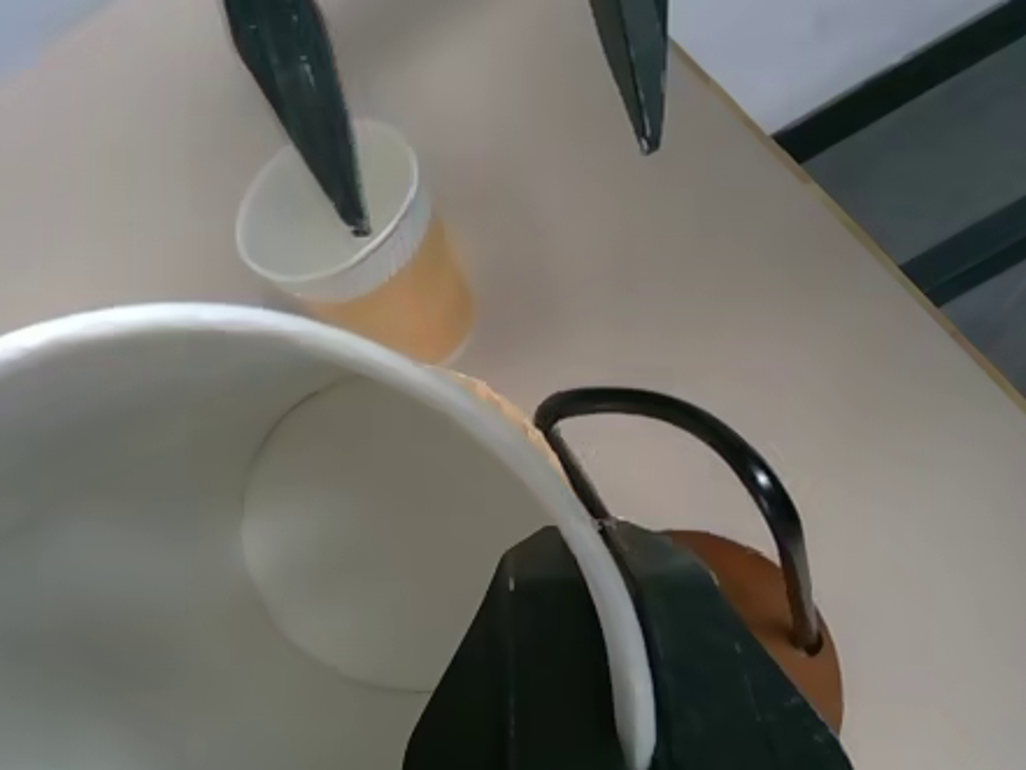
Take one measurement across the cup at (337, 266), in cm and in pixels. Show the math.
True size ≈ 6.0 cm
Opposite edges: (279, 290), (441, 225)
Size in pixels = √((441 - 279)² + (290 - 225)²) = 175 px
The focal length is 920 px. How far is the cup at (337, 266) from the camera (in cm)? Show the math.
Depth = focal length × true size / size in pixels = 920 × 6.0 / 175 = 31.5 cm
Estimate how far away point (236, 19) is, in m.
0.159
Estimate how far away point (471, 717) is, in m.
0.064
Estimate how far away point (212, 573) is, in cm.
12.6
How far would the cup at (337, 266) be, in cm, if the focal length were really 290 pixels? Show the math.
Depth = focal length × true size / size in pixels = 290 × 6.0 / 175 = 9.9 cm
